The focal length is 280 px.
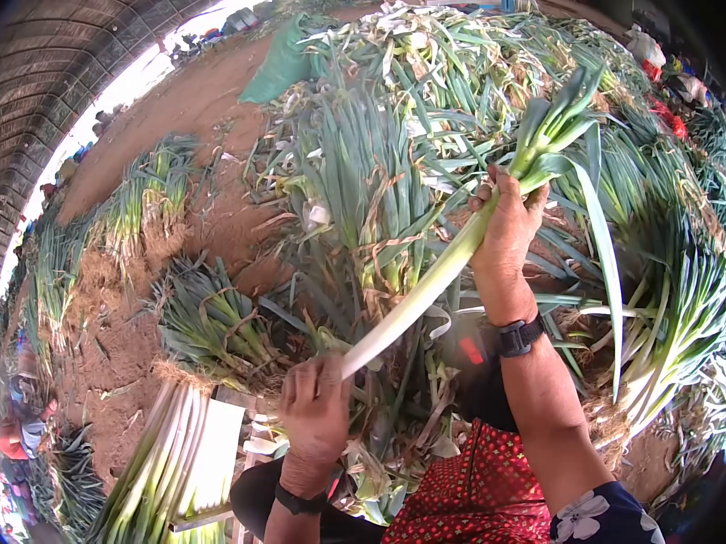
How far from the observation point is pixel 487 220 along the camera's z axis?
27.9 cm

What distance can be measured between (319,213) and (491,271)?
0.839 meters

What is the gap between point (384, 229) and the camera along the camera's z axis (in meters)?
0.900

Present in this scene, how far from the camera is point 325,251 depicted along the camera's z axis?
3.271 feet

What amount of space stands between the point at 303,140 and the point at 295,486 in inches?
49.27

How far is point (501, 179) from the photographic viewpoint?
270 millimetres

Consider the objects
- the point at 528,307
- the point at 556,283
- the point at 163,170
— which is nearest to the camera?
the point at 528,307

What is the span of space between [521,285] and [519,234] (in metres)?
0.050

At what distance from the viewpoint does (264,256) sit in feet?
3.600

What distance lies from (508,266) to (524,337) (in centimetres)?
7.4

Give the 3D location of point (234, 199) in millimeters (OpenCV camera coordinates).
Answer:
(-693, -401, 1370)

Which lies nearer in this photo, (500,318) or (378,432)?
(500,318)

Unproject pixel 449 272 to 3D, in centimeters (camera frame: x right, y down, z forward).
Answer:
(8.9, 0.0, 27.7)

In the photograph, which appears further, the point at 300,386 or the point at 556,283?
the point at 556,283

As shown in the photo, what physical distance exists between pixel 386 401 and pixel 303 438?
0.512 metres

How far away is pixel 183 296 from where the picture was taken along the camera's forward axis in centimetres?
91.3

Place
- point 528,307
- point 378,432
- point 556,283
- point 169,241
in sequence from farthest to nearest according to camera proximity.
point 169,241 → point 556,283 → point 378,432 → point 528,307

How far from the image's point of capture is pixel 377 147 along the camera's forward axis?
3.390 feet

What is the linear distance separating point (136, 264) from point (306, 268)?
1117 millimetres

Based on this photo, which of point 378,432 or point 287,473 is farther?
point 378,432

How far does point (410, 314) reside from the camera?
0.930 feet

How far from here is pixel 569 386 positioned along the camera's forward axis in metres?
0.232

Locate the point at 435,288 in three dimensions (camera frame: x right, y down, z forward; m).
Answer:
(0.075, 0.017, 0.281)
